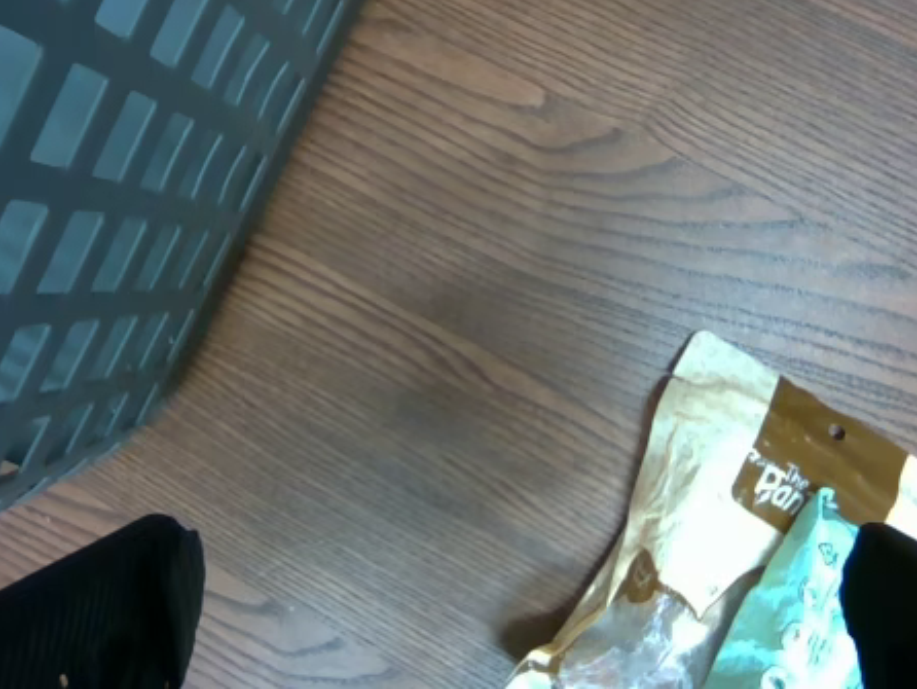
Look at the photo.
From the wrist camera view, how far is the snack bag near 751,445 from the fingertips? A rough figure will do.
Approximately 22 centimetres.
